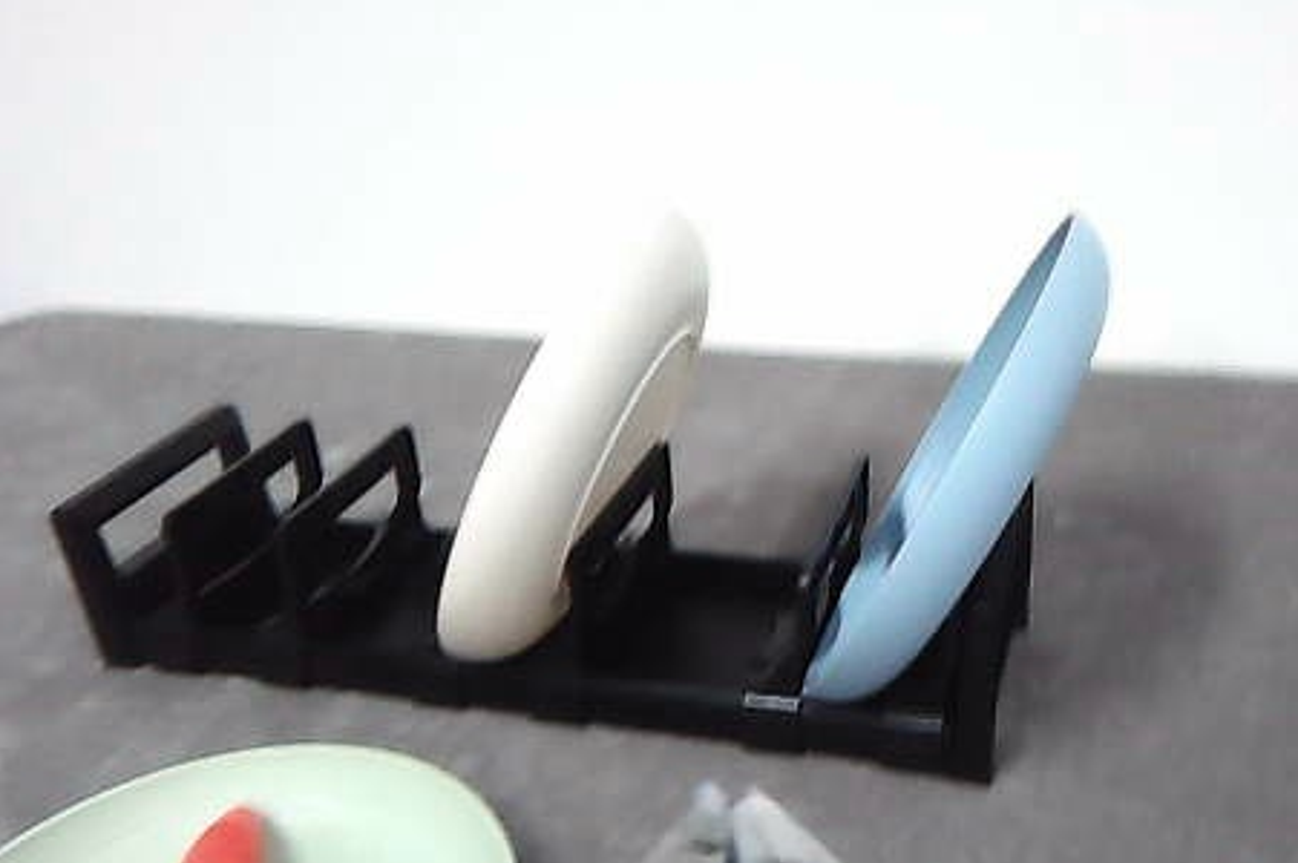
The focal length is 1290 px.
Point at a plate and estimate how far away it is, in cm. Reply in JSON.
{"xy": [982, 450], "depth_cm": 39.6}
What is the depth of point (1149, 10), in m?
0.687
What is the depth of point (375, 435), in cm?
77.7
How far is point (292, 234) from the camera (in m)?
0.926
